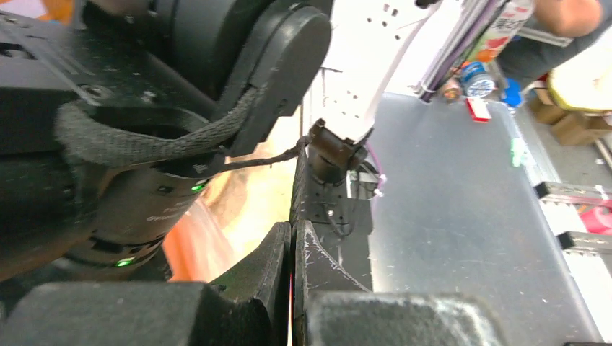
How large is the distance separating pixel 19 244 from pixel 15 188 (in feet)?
0.050

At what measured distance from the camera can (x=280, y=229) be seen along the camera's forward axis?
0.131 metres

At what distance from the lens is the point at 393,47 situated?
0.313 metres

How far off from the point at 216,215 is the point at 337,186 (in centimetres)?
20.9

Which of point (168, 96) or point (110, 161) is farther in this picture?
point (168, 96)

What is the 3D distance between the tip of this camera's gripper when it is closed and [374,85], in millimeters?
252

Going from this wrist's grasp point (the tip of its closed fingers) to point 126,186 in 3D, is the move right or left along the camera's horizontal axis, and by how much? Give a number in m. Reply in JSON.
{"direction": "left", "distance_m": 0.057}

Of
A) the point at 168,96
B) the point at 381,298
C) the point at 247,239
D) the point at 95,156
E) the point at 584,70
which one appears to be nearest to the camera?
the point at 381,298

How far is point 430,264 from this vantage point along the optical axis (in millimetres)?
514

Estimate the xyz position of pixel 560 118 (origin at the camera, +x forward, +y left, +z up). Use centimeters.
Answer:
(212.4, -173.1, 39.8)

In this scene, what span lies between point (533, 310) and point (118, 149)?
25.40 inches

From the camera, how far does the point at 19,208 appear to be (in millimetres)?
75

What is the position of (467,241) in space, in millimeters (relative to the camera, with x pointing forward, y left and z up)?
(555, -282, -117)

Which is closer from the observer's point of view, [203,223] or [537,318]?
[203,223]

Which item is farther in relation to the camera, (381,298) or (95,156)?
(95,156)

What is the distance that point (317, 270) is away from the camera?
8.8 cm

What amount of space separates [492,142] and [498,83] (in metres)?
0.214

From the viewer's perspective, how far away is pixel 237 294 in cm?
6.9

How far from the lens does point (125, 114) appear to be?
0.083 meters

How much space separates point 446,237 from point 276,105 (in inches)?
20.84

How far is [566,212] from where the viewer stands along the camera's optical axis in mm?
648

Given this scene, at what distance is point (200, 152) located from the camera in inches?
3.80

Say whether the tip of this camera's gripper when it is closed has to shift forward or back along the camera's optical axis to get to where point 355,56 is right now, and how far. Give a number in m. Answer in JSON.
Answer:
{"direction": "forward", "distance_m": 0.192}

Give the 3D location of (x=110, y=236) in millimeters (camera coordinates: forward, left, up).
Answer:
(126, 82, -25)

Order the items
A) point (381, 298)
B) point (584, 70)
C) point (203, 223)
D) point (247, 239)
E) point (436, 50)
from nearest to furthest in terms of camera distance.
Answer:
1. point (381, 298)
2. point (203, 223)
3. point (247, 239)
4. point (436, 50)
5. point (584, 70)

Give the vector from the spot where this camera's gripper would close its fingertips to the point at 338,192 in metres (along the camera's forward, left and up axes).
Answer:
(0.395, -0.056, -0.004)

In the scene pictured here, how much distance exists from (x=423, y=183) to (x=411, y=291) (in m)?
0.218
